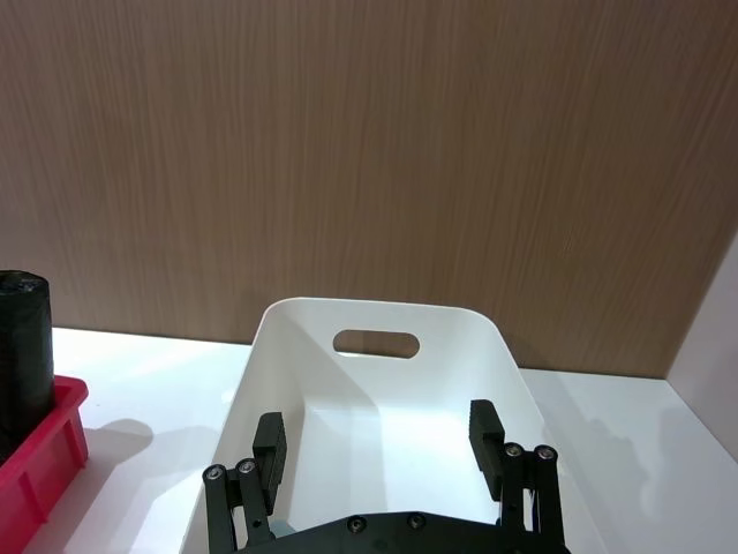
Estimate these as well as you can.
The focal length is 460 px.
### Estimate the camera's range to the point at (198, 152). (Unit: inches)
It's roughly 16.7 in from the lens.

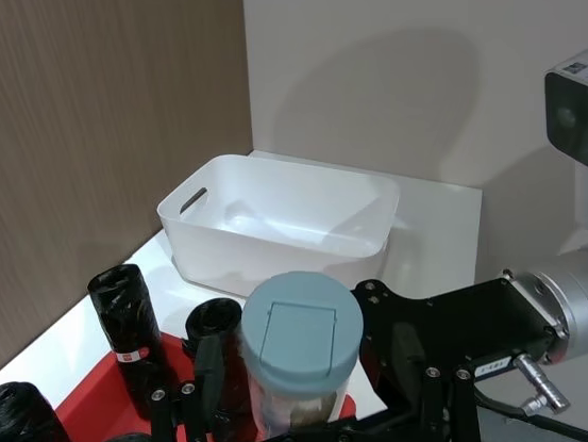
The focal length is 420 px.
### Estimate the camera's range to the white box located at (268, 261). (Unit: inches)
It's roughly 20.0 in from the lens.

